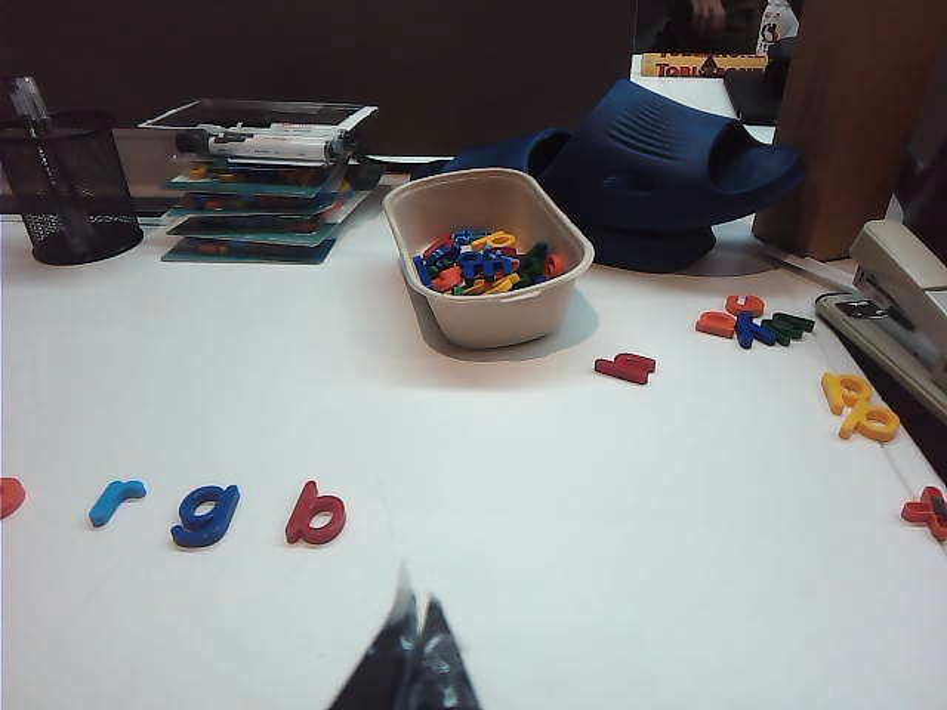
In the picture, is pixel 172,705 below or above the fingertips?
below
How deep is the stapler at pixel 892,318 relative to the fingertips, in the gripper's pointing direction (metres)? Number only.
0.308
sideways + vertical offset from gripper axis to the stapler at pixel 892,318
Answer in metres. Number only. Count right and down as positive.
[0.255, 0.118]
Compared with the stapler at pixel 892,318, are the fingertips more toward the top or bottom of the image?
bottom
